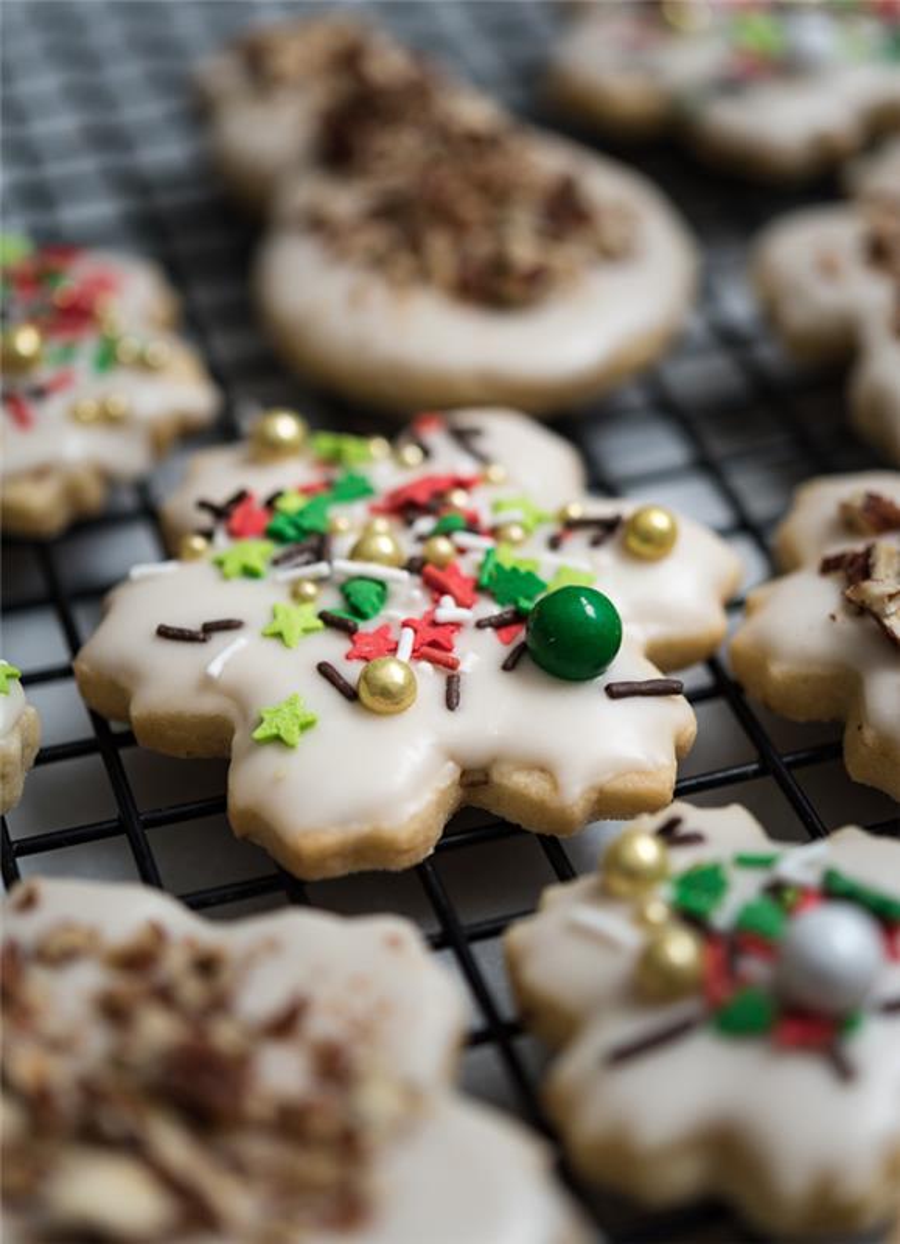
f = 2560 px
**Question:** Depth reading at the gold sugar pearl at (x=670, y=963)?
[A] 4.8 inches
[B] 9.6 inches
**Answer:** B

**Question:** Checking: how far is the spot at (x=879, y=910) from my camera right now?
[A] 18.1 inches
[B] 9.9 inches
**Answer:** B

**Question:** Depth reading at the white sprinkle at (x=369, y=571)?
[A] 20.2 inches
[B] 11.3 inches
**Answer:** B

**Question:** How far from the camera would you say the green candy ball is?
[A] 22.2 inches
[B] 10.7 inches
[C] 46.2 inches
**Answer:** B

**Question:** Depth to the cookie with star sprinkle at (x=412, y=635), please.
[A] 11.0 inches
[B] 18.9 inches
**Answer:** A

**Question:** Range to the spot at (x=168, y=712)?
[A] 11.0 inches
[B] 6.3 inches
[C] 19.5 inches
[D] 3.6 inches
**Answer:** A

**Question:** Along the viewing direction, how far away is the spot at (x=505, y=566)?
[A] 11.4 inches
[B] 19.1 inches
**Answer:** A

